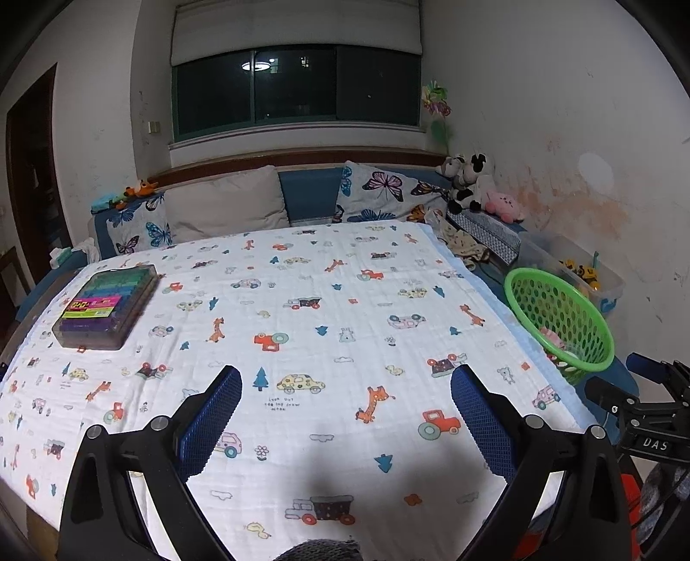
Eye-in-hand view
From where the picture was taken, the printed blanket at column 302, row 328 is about 14 inches away.
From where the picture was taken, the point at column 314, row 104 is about 66 inches away.
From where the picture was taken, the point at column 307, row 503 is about 7 inches away.
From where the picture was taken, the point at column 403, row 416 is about 9 inches away.
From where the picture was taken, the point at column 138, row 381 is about 10 inches away.
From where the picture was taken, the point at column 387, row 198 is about 49 inches away.
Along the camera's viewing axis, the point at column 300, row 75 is 60 inches out.
